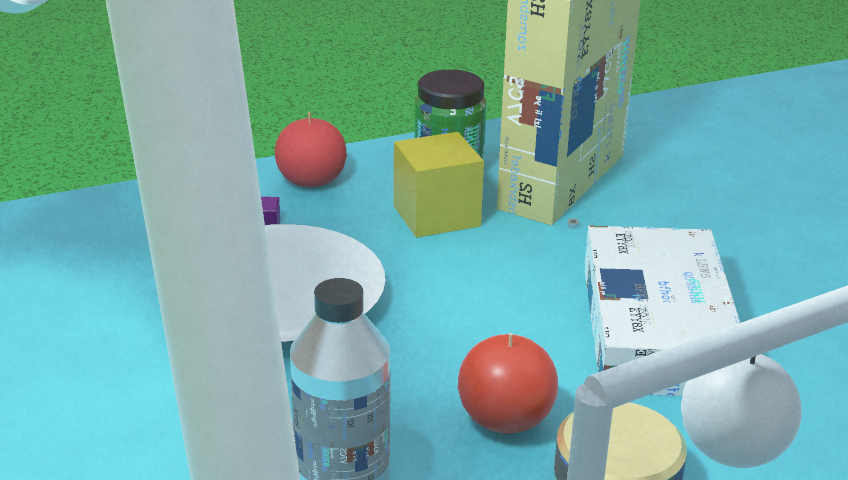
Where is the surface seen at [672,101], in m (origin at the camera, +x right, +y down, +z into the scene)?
(0.272, -0.151, 1.354)

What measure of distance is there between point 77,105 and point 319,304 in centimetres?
254.5

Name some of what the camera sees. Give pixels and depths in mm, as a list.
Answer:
- box [438, 184]: 1076 mm

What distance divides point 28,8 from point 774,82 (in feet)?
2.958

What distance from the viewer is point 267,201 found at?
109.6 cm

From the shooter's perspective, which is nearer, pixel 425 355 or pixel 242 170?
pixel 242 170

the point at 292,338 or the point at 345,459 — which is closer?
the point at 345,459

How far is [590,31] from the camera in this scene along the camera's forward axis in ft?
3.501

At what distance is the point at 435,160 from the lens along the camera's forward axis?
1.078m

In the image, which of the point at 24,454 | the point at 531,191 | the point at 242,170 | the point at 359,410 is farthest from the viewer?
the point at 531,191

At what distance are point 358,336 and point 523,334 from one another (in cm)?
24.7

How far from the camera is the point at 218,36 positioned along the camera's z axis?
411mm

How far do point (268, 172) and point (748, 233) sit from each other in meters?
0.454

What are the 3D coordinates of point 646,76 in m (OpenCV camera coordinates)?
(0.601, -0.442, 3.347)

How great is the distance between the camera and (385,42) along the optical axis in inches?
138.72

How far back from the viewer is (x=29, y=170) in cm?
282.9

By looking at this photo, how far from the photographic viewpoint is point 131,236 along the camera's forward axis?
109.1 cm

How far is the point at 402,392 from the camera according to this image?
908mm
